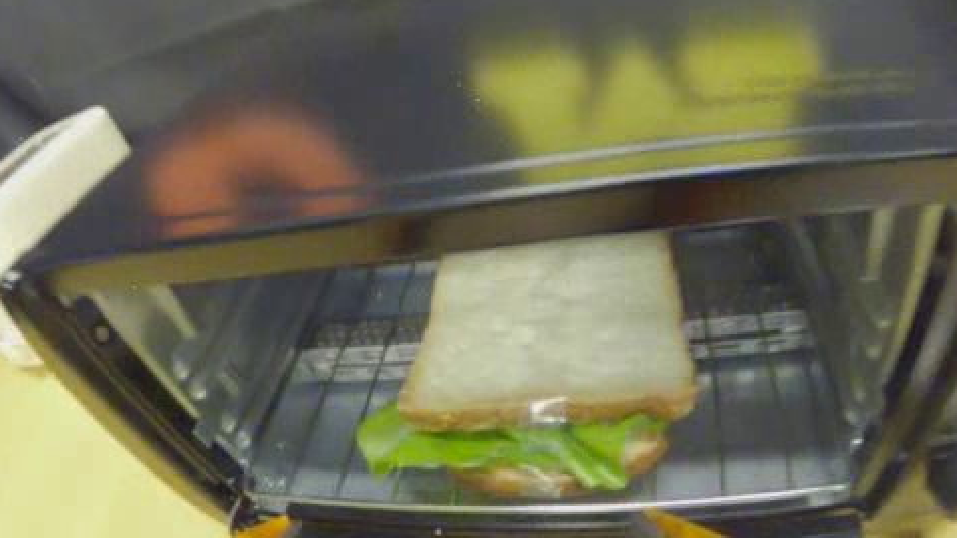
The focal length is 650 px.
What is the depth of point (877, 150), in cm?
12.0
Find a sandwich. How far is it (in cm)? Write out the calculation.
Pixel: (553, 381)
Endpoints: (403, 385), (690, 354)
Size in pixels = √((690 − 403)² + (385 − 354)²) = 289 px
Physical size ≈ 13.4 cm
Depth = focal length × physical size / size in pixels = 650 × 13.4 / 289 = 30.1 cm
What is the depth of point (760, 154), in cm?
13.3
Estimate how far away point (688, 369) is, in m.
0.269
